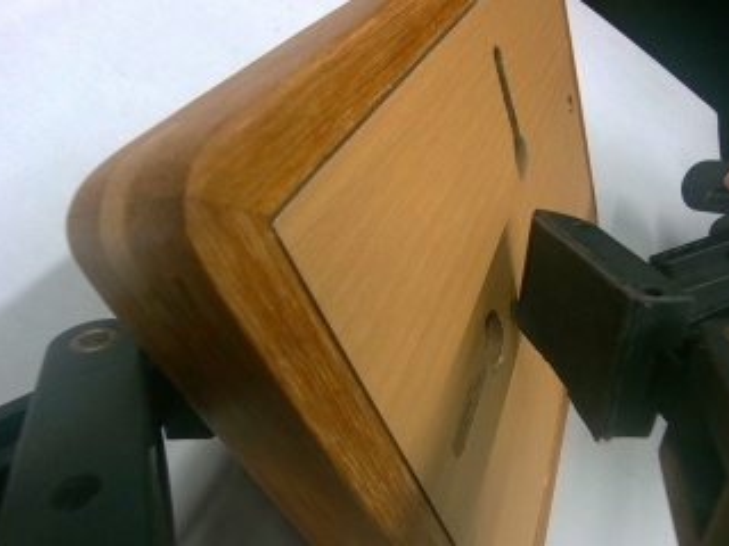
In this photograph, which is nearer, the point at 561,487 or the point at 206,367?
the point at 206,367

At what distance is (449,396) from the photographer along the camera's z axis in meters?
0.083

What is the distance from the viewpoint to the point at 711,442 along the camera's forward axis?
0.069 meters

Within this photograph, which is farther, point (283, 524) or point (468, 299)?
point (283, 524)

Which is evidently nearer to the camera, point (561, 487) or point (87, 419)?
point (87, 419)

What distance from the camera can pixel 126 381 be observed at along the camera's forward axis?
66 mm

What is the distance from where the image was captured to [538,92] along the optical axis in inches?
5.80

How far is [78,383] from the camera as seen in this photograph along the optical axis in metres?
0.066

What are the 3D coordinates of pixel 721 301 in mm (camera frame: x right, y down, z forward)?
(92, 7, 126)

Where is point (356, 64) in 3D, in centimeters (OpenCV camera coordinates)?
(-0.1, -2.9, 6.8)

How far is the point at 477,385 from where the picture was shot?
0.094 meters

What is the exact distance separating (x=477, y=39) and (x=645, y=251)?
0.194m

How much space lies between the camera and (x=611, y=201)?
261 mm

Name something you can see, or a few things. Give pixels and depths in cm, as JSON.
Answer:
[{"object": "board", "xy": [392, 228], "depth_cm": 7.1}]

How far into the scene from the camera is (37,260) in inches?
4.75

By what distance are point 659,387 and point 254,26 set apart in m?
0.205

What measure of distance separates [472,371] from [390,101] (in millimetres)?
50

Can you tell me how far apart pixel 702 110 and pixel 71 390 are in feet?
1.625
